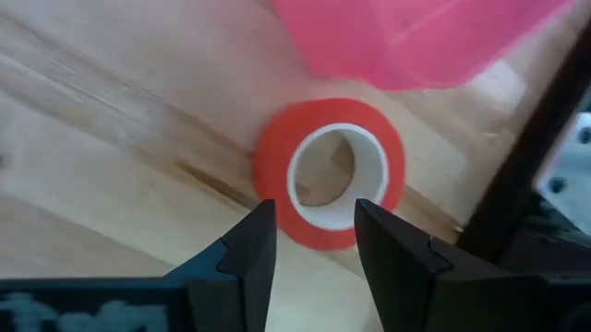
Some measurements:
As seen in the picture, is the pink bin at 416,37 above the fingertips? Yes.
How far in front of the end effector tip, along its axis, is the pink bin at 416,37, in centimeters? About 6.1 centimeters.
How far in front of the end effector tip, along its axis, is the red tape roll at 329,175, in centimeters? About 3.8 centimeters.
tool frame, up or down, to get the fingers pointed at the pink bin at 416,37 Shift up.
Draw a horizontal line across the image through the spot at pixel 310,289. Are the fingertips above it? Yes.
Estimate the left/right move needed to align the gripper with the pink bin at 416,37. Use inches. Just about 1.9 inches to the right.
